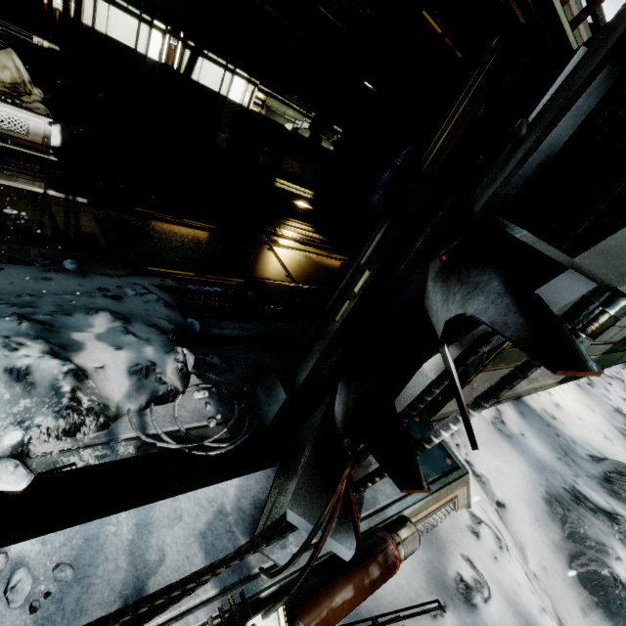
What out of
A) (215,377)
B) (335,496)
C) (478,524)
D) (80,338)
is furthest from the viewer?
(478,524)

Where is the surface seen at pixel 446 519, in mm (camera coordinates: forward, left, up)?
(2889, -1232, -1909)

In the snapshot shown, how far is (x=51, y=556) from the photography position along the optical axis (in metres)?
1.42

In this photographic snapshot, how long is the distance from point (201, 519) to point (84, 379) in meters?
1.09

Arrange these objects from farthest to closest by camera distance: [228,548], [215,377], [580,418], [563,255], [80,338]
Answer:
[580,418], [215,377], [80,338], [228,548], [563,255]

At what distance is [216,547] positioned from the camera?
1.73m

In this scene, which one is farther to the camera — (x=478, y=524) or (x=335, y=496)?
(x=478, y=524)

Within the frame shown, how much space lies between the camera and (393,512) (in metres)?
2.42

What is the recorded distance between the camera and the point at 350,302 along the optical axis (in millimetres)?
1942

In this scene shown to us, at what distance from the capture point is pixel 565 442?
205 inches

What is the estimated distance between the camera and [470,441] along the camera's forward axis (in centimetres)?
90

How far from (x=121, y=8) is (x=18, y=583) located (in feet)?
29.0

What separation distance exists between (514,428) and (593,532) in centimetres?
142

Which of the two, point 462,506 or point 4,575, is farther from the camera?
point 462,506

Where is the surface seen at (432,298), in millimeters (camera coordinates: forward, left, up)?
(1149, -440, 52)

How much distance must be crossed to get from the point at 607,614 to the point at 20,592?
16.2 feet

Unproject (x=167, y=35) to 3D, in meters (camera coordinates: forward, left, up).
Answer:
(6.44, 2.99, 5.71)

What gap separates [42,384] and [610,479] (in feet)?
22.4

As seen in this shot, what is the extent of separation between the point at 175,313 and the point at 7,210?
7.79ft

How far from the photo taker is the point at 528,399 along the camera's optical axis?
5910 mm

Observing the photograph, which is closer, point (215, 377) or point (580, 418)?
point (215, 377)

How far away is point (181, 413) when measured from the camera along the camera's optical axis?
2.25m

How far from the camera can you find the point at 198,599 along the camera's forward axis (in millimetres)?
1537
